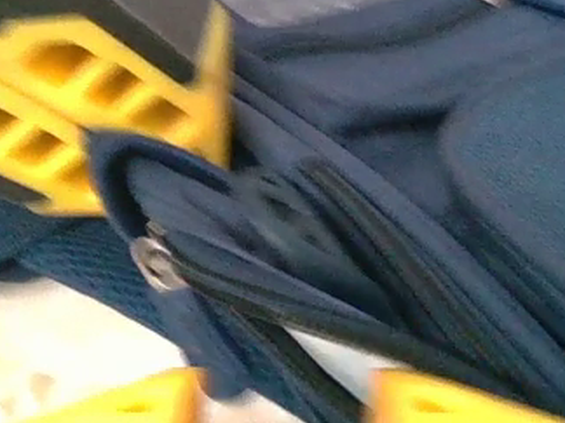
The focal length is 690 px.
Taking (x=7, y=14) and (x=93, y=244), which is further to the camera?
(x=93, y=244)

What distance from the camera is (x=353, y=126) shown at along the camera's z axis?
0.186m

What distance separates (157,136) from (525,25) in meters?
0.140

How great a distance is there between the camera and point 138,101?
129 millimetres

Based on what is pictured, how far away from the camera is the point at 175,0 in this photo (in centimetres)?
13.0

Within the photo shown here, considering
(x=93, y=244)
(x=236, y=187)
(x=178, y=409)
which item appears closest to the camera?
(x=178, y=409)

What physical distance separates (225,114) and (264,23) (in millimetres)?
105

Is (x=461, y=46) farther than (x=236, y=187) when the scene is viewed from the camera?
Yes

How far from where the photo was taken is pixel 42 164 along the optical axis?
0.136m

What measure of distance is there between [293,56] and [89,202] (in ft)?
0.313

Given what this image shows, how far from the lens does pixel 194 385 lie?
0.088 metres

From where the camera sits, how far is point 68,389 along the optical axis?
20.9cm

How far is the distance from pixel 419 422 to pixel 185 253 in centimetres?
5.7

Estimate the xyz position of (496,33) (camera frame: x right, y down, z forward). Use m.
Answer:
(0.069, -0.057, 0.216)

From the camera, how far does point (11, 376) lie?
0.212m

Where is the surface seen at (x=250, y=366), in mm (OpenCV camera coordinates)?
(-6, 29, 134)

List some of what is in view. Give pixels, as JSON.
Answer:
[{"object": "dark strap", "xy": [251, 321]}]

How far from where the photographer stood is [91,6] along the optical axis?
10.9 centimetres
